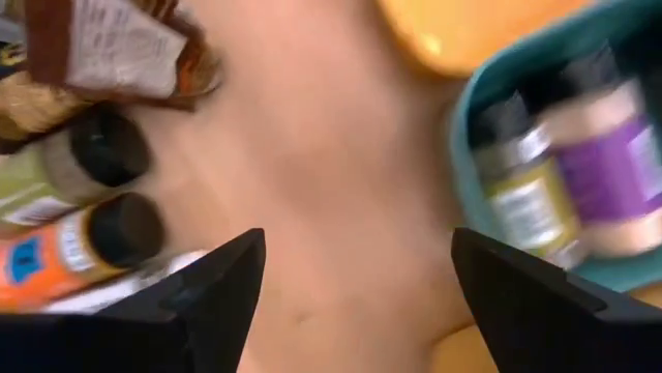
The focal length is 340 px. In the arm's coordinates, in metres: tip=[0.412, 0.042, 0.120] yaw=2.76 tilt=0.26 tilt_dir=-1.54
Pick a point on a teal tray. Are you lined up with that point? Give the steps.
Teal tray: pixel (564, 177)
Going straight down, the gripper lands at: (364, 193)
Offset right in the image ~ 0.113 m
Offset up in the image ~ 0.015 m
Image right, in the arm's axes = (cos(yaw), sin(yaw)) = (cos(2.76), sin(2.76)) = (-0.928, 0.372)
Image up, in the arm's axes = (-sin(yaw), cos(yaw)) = (-0.372, -0.928)
Move = offset right * image right + offset up * image up = 0.113 * (-0.928, 0.372) + 0.015 * (-0.372, -0.928) = (-0.110, 0.028) m
Goal = tip + move = (0.412, 0.042) + (-0.110, 0.028) = (0.302, 0.070) m
Length of the move = sqrt((-0.110)**2 + 0.028**2) = 0.114 m
Lined up (within 0.02 m)? 0.114 >= 0.02, so no
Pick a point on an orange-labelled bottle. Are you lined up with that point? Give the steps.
Orange-labelled bottle: pixel (62, 254)
Going straight down, the gripper lands at: (364, 193)
Offset right in the image ~ -0.177 m
Offset up in the image ~ -0.031 m
Image right, in the arm's axes = (cos(yaw), sin(yaw)) = (cos(2.76), sin(2.76)) = (-0.928, 0.372)
Image up, in the arm's axes = (-sin(yaw), cos(yaw)) = (-0.372, -0.928)
Move = offset right * image right + offset up * image up = -0.177 * (-0.928, 0.372) + (-0.031) * (-0.372, -0.928) = (0.176, -0.037) m
Goal = tip + move = (0.412, 0.042) + (0.176, -0.037) = (0.588, 0.005) m
Length of the move = sqrt(0.176**2 + (-0.037)**2) = 0.180 m
Lined up (within 0.02 m)? 0.180 >= 0.02, so no
